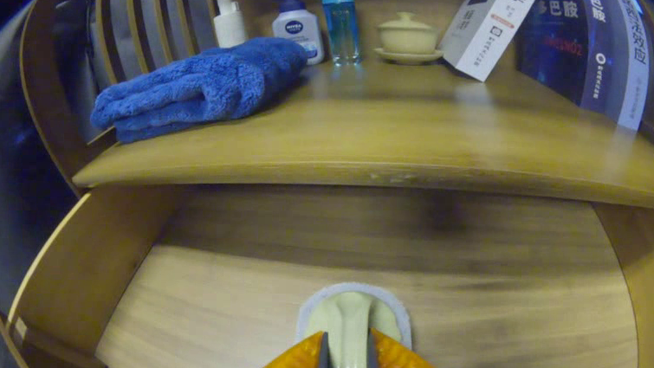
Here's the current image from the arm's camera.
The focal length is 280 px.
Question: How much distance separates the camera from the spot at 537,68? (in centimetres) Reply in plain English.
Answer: The spot at 537,68 is at a depth of 25.4cm.

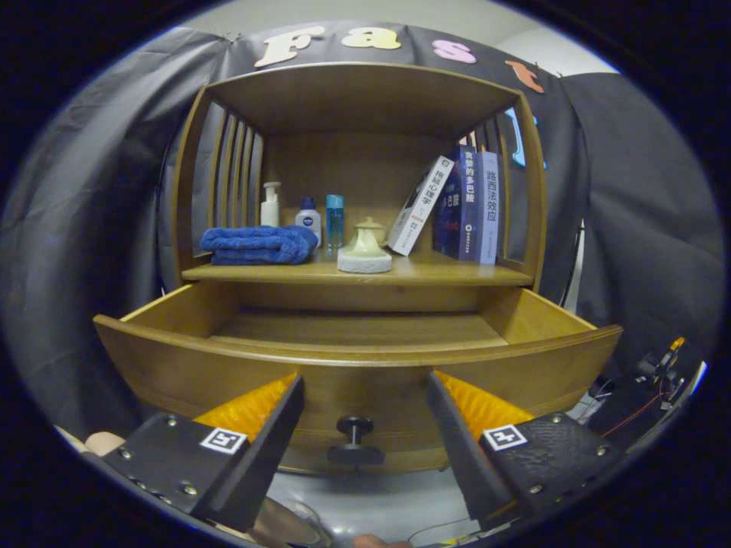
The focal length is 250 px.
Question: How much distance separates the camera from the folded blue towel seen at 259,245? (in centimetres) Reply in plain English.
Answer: The folded blue towel seen at 259,245 is at a depth of 34.5cm.

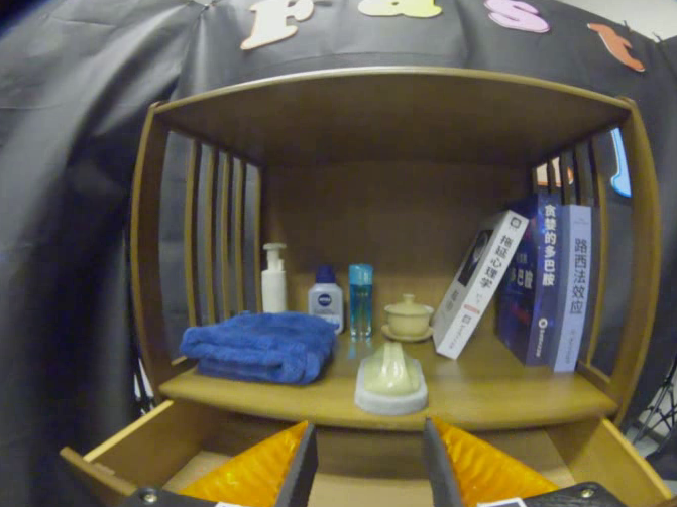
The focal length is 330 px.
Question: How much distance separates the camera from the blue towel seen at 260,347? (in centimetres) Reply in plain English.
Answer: The blue towel seen at 260,347 is at a depth of 35.3cm.

